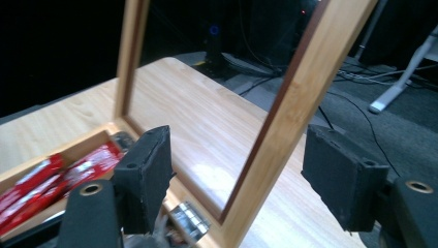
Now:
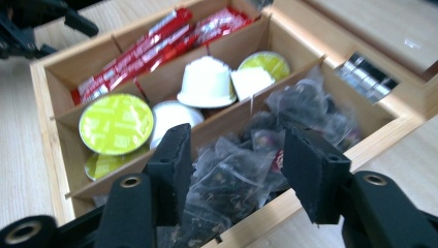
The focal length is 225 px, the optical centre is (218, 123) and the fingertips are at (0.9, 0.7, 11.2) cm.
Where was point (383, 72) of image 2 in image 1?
[201, 215]
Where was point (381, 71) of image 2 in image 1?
[200, 214]
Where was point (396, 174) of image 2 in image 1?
out of view
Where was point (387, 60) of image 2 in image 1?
[201, 207]
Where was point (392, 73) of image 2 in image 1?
[205, 217]
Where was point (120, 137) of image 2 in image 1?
out of view
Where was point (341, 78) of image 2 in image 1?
[175, 218]
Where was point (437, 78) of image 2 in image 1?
[226, 222]
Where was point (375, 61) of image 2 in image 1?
[195, 207]
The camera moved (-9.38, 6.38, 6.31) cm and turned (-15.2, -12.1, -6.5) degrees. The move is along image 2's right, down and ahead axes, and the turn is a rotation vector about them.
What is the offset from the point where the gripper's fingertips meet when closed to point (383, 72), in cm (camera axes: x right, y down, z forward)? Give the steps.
Same point in image 1: (201, 215)
Lens distortion: small
With the camera's turn undone = (201, 215) rotated by (15.2, 12.1, 6.5) degrees = (242, 151)
Disparity in x = 242 − 383 = -141 px
Pixels from centre = 242 − 218 = 24 px
Depth = (focal length × move right − pixels from centre × move ahead) ÷ disparity = (225 × (-9.38) − 24 × 6.31) ÷ (-141) = (-2110.5 − 151.44) ÷ (-141) = -2261.94 ÷ (-141) = 16.0 cm
Right of the camera ≈ 11.9 cm
Down from the camera ≈ -3.7 cm
Offset = (right, down, depth) − fingertips = (11.9, -3.7, 16.0) − (0.9, 0.7, 11.2) = (11.0, -4.4, 4.8) cm
Between the fingers? no
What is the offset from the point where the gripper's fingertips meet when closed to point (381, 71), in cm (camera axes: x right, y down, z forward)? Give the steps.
Same point in image 1: (200, 214)
Lens distortion: small
With the camera's turn undone = (200, 214) rotated by (15.2, 12.1, 6.5) degrees = (241, 150)
Disparity in x = 241 − 381 = -140 px
Pixels from centre = 241 − 218 = 23 px
Depth = (focal length × move right − pixels from centre × move ahead) ÷ disparity = (225 × (-9.38) − 23 × 6.31) ÷ (-140) = (-2110.5 − 145.13) ÷ (-140) = -2255.63 ÷ (-140) = 16.1 cm
Right of the camera ≈ 11.8 cm
Down from the camera ≈ -3.8 cm
Offset = (right, down, depth) − fingertips = (11.8, -3.8, 16.1) − (0.9, 0.7, 11.2) = (10.9, -4.5, 4.9) cm
Between the fingers? no
